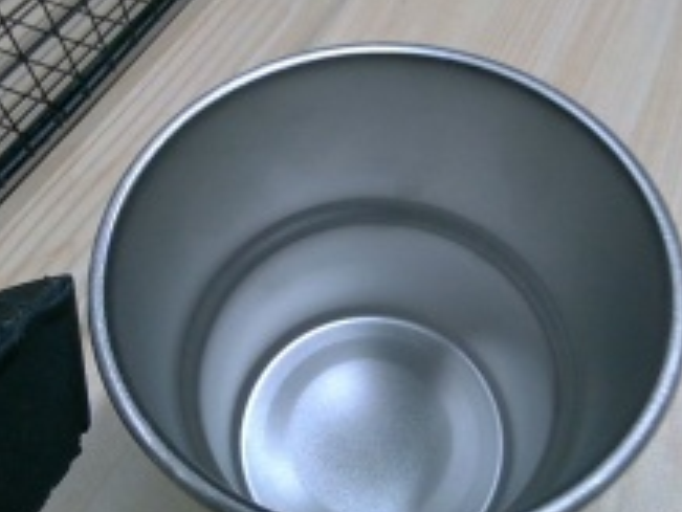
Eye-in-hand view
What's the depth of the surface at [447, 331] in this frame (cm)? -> ~15.8 cm
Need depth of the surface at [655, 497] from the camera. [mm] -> ~154 mm
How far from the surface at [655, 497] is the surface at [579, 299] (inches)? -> ~2.6 in
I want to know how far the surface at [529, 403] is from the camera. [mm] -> ~141 mm
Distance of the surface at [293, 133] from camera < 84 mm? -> no
